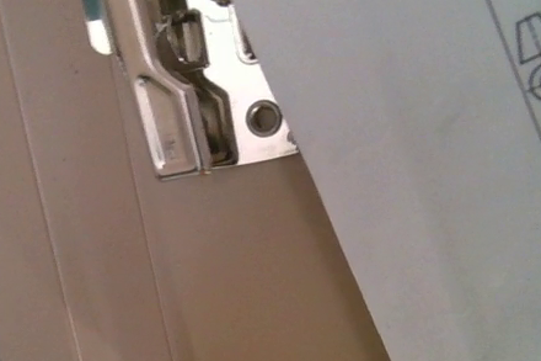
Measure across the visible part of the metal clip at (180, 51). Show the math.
Physical span: about 2.0 cm
Endpoints: (127, 76), (240, 25)
Apparent span = sqrt((240 - 127)^2 + (76 - 25)^2) = 124 px
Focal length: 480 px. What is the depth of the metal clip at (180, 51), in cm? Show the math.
Distance = focal length * physical span / apparent span = 480 * 2.0 / 124 = 7.7 cm
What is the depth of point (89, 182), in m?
0.09
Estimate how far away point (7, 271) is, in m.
0.10
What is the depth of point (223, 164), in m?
0.08
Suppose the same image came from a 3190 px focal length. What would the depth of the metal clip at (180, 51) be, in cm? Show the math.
Distance = focal length * physical span / apparent span = 3190 * 2.0 / 124 = 51.5 cm
